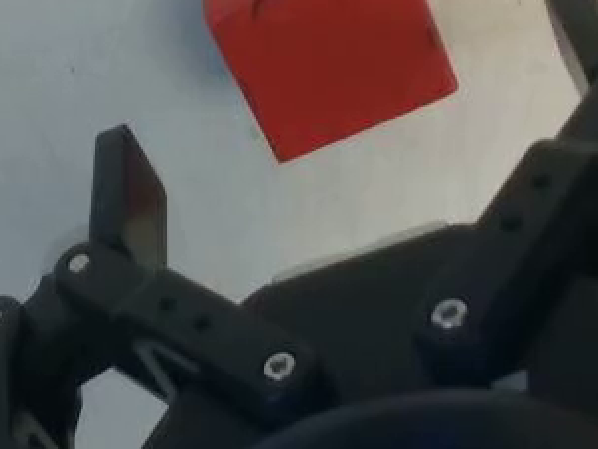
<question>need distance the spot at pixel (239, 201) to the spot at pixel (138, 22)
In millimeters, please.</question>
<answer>71</answer>
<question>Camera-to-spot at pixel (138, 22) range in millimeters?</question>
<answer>343</answer>
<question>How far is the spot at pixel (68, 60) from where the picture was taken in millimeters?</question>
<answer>349</answer>
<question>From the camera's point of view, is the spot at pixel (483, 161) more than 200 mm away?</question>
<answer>Yes</answer>
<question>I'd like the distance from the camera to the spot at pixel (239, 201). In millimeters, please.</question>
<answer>385</answer>
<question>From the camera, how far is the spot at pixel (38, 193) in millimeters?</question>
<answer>377</answer>
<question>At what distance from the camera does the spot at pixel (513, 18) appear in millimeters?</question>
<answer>353</answer>
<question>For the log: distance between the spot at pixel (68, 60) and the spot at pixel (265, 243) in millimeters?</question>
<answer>91</answer>
